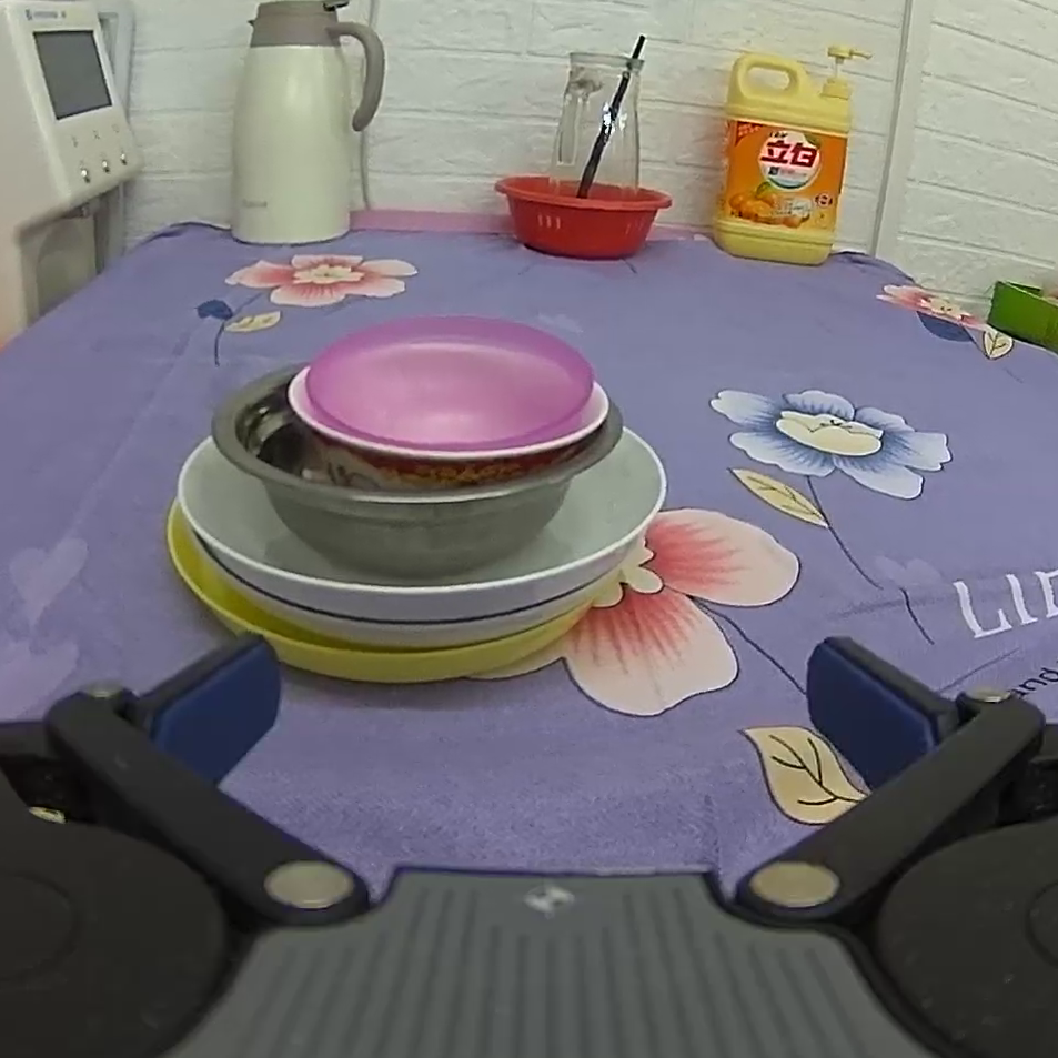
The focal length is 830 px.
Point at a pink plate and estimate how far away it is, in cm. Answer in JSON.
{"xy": [449, 383], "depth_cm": 29.2}
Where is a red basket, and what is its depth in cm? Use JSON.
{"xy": [582, 213], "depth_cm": 77.1}
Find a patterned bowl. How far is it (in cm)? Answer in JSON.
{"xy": [443, 463], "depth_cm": 23.8}
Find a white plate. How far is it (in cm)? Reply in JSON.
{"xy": [421, 572], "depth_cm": 24.5}
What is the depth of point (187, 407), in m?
0.414
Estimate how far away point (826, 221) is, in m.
0.881
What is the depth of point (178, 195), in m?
0.869
